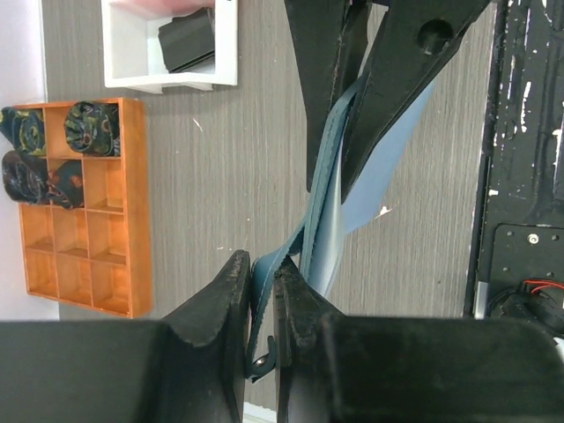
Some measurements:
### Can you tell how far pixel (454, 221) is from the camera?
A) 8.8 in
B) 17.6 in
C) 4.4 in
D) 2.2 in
B

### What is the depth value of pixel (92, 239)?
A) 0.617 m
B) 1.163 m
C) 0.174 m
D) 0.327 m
A

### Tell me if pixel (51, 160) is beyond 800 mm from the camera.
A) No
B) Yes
A

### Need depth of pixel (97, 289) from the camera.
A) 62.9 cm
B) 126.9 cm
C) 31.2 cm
A

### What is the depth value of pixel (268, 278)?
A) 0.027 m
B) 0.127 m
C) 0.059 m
B

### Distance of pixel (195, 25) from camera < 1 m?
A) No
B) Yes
B

